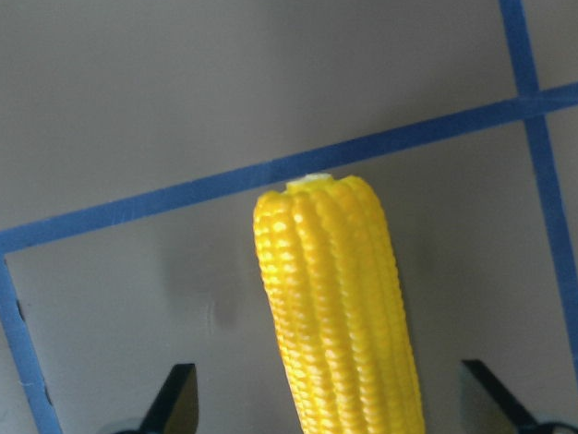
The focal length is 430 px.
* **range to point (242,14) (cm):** 17.4
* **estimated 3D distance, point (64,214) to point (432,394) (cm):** 18.0
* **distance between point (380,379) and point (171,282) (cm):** 9.5
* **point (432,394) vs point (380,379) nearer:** point (380,379)
